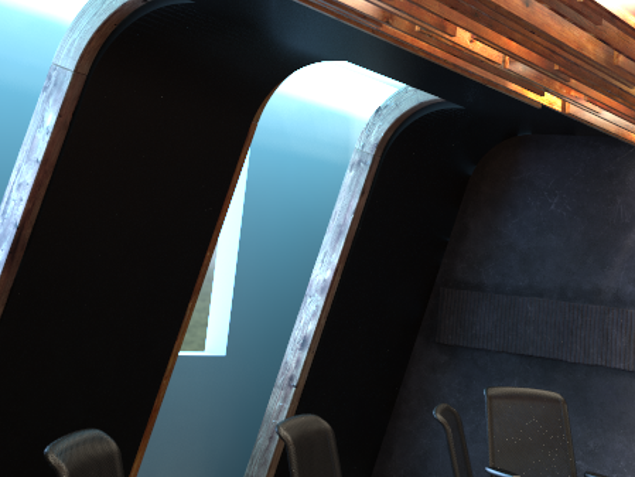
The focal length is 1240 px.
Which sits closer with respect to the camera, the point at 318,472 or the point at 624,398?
the point at 318,472

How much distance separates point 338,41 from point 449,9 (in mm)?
1599

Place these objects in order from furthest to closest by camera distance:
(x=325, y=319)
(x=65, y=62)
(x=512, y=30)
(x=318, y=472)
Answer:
1. (x=325, y=319)
2. (x=65, y=62)
3. (x=512, y=30)
4. (x=318, y=472)

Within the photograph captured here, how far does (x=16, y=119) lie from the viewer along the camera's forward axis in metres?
7.82

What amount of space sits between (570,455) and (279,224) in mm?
3571

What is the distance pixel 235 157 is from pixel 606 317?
365 cm

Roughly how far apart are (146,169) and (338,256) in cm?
253

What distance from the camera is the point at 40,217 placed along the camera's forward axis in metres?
6.68

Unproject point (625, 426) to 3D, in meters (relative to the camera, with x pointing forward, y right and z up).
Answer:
(9.93, 2.33, -1.38)

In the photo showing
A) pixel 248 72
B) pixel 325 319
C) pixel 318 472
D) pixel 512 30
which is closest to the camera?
pixel 318 472

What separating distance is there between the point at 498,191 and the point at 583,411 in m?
1.83

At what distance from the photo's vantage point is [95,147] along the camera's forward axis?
6828mm

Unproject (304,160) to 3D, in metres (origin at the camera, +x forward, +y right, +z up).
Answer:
(10.73, -0.11, 0.66)

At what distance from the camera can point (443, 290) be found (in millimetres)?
10776

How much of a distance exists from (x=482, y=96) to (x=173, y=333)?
2.57m

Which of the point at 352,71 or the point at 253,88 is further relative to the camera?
the point at 352,71

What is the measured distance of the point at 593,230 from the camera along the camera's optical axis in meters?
10.1

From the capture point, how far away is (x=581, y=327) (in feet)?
33.2

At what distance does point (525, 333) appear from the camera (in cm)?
1036

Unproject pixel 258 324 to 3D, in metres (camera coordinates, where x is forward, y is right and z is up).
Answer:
(10.33, -0.48, -0.67)

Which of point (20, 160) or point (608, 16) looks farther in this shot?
point (20, 160)

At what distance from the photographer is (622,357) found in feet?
32.6

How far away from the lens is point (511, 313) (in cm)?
1044
